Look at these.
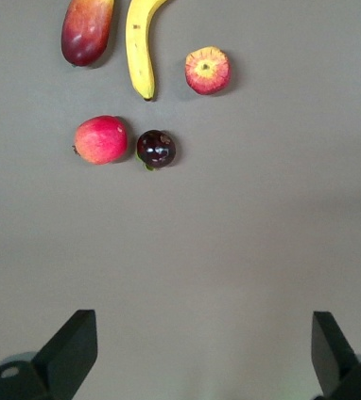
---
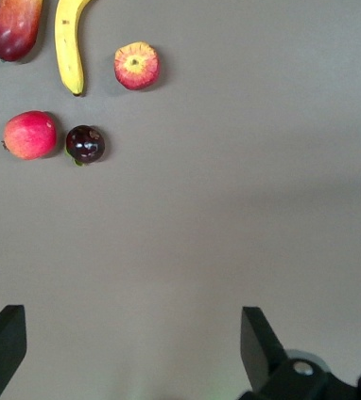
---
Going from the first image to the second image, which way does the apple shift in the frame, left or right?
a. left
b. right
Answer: a
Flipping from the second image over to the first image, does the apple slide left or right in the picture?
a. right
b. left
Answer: a
